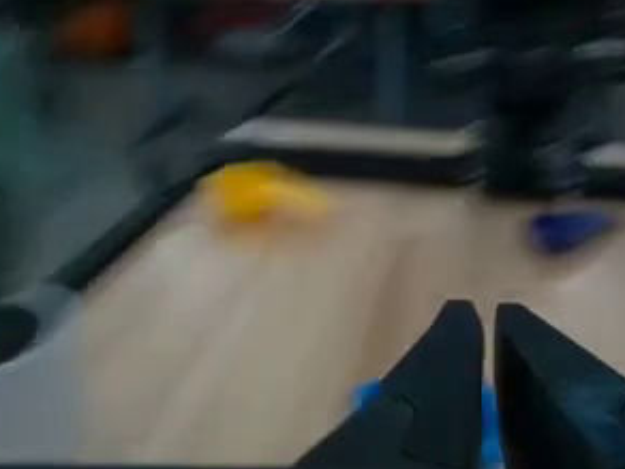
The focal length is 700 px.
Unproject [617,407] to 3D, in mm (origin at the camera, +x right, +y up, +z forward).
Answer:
(31, -18, 67)

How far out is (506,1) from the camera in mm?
561

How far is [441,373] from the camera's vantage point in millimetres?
77

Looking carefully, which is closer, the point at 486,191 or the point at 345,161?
the point at 486,191

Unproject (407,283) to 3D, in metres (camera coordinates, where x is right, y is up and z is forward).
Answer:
(0.083, -0.043, 0.597)

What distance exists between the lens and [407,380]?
0.247 ft

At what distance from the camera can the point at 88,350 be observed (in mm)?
545

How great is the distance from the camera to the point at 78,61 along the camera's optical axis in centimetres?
436.9

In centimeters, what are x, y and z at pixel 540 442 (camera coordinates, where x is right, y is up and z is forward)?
(2.6, -2.4, 7.7)

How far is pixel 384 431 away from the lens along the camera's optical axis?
6.5 cm

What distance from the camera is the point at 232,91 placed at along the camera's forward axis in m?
4.059

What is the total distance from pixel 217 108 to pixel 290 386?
11.766 ft

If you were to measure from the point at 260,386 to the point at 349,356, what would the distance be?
0.068m

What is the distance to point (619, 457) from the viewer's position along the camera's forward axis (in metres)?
0.058

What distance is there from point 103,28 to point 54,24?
26.8 centimetres

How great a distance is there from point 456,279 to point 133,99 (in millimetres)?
3769

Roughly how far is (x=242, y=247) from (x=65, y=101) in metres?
3.745

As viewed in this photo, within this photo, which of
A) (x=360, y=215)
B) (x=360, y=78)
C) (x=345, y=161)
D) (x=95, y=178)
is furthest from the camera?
(x=360, y=78)

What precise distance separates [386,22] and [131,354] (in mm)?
3216

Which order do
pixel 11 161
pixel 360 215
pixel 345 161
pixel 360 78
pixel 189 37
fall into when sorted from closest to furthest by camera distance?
pixel 11 161
pixel 360 215
pixel 345 161
pixel 360 78
pixel 189 37

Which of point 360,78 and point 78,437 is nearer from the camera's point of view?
point 78,437

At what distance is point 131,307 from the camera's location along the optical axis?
23.45 inches

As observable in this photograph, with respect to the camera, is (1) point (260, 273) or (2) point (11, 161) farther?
(1) point (260, 273)
